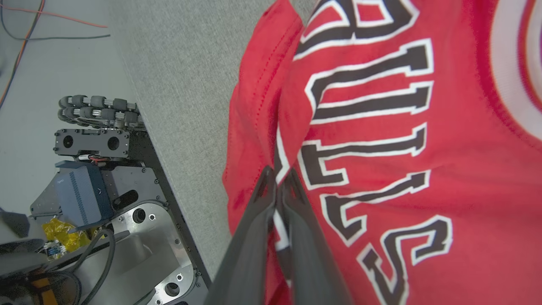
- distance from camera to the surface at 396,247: 0.121 meters
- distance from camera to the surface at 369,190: 0.123 meters
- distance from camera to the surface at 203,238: 0.147 meters
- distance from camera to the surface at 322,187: 0.124 meters
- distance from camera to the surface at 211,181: 0.146 meters
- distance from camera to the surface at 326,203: 0.124 meters
